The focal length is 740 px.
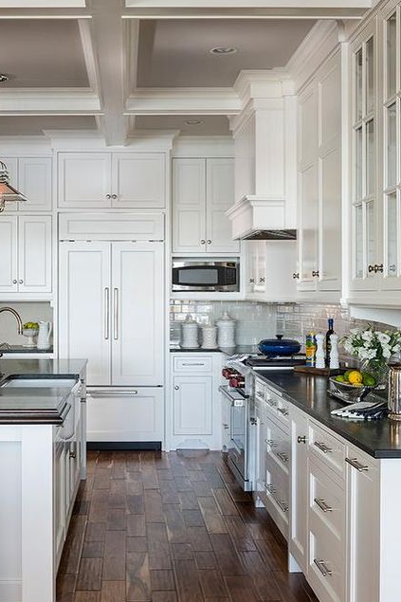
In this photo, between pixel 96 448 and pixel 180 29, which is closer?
pixel 180 29

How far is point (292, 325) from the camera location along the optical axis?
6.30 meters

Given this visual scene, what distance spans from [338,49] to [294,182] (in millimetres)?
1170

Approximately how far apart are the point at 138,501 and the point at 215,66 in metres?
2.89

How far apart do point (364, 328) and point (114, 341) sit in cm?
282

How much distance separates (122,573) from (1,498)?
2.62 feet

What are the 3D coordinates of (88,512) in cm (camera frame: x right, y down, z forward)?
(-71, 135, 473)

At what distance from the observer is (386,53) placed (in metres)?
3.05

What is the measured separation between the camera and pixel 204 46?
13.8 feet

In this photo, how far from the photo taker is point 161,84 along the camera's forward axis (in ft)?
16.3

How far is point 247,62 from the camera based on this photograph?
4.52 m

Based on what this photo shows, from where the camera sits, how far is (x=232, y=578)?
12.0 feet

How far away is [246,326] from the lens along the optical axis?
7055 mm

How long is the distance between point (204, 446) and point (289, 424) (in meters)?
3.00

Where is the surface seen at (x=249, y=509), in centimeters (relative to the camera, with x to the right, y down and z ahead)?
(32, 135, 479)

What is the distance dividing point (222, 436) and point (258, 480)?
176cm

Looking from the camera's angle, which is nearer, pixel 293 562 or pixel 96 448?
pixel 293 562

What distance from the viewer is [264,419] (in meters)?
4.53

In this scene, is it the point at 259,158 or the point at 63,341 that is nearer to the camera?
the point at 259,158

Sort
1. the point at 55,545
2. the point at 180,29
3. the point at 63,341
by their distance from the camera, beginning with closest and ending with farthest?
1. the point at 55,545
2. the point at 180,29
3. the point at 63,341

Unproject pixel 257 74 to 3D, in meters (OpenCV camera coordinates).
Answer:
(0.36, -1.45, 4.70)

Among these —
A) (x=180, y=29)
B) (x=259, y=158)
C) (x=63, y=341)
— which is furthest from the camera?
(x=63, y=341)

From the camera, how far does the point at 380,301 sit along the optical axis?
313 cm
